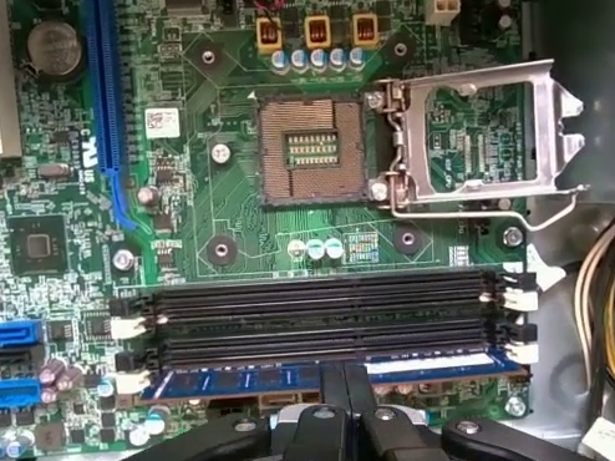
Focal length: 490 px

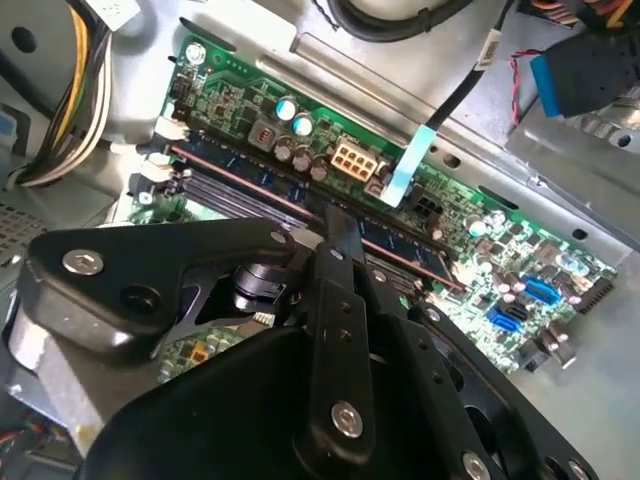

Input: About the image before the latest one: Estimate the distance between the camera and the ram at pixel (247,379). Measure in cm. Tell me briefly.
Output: Roughly 18.0 centimeters.
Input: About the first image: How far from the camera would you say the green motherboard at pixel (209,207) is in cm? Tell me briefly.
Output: Somewhere near 19.6 centimeters.
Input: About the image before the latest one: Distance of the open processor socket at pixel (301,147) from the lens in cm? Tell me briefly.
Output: 19.5 centimeters.
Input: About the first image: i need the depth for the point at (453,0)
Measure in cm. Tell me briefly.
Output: Roughly 18.3 centimeters from the viewpoint.
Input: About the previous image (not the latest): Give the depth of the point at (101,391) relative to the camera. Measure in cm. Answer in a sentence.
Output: I'd say 19.7 centimeters.
